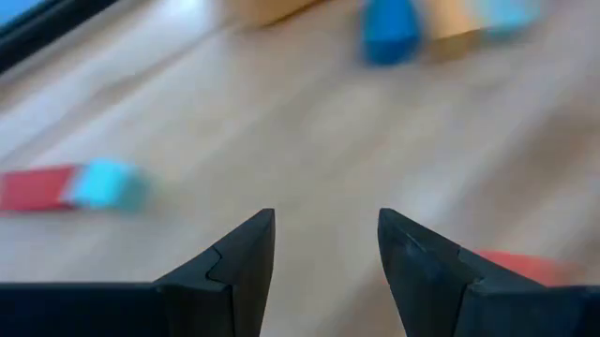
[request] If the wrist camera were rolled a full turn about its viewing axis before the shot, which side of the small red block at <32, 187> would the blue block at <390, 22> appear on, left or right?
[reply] right
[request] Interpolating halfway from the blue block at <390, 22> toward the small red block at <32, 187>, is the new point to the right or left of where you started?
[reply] left
